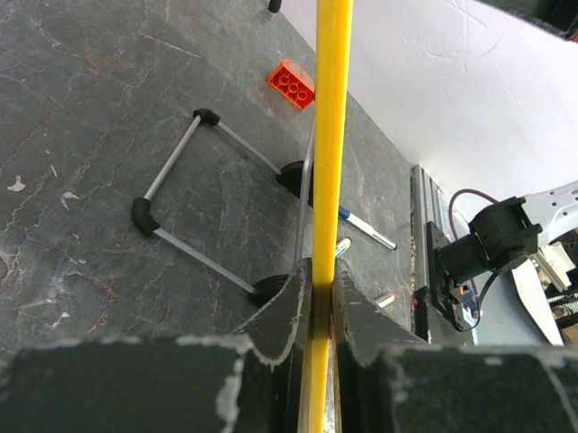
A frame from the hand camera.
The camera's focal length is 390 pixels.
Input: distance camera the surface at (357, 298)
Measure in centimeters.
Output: approx. 10.0 cm
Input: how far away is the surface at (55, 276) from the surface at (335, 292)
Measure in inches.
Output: approx. 6.6 in
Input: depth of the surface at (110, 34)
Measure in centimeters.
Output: approx. 33.9 cm
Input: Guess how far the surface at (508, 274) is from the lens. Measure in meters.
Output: approx. 0.879 m
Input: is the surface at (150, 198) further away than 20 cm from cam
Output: yes
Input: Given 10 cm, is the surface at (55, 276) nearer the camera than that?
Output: no
